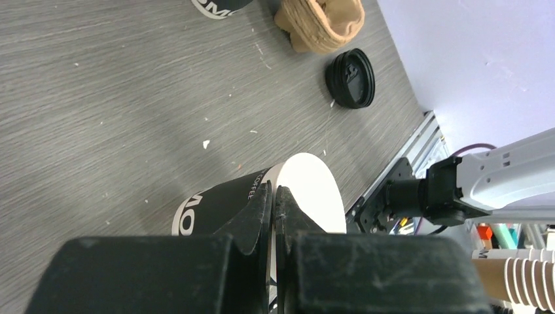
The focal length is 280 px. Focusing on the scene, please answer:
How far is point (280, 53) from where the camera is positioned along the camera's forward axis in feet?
1.288

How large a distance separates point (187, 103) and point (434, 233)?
52.8 centimetres

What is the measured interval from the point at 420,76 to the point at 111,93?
63.0cm

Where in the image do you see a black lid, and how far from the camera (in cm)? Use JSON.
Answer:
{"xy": [351, 76], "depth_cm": 44.0}

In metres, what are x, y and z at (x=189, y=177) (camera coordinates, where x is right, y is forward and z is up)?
(-0.088, 0.285, -0.019)

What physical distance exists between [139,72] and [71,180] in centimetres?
11.5

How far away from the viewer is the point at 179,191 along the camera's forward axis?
276 mm

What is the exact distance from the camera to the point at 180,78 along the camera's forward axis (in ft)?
0.970

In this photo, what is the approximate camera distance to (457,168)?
0.378 meters

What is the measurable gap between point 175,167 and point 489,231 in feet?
2.649

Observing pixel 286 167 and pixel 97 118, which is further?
pixel 97 118

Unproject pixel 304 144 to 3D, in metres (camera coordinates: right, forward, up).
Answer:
(0.038, 0.394, 0.020)

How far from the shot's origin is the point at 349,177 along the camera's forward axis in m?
0.443

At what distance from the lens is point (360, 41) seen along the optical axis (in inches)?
20.82

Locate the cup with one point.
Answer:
(219, 205)

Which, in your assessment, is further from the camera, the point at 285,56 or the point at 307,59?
the point at 307,59

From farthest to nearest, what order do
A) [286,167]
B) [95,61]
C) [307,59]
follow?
[307,59], [95,61], [286,167]

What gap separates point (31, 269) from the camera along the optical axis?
0.661ft

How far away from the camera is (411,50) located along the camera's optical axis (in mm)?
623
